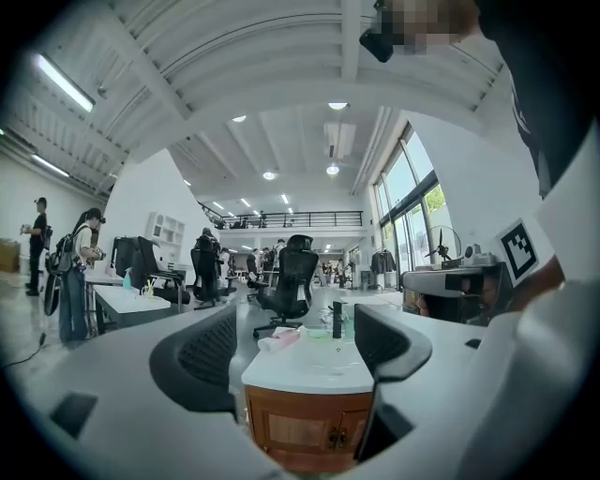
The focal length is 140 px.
Does the spot at x=263, y=144 appear closer to the camera than the spot at x=295, y=339 in this picture? Return JSON.
Answer: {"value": false}
What is the depth value of the spot at x=370, y=197 in metres? Return JSON.
Answer: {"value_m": 5.97}
Depth to the bottle at x=279, y=340, please. In metres, please. Return JSON.
Answer: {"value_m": 0.50}
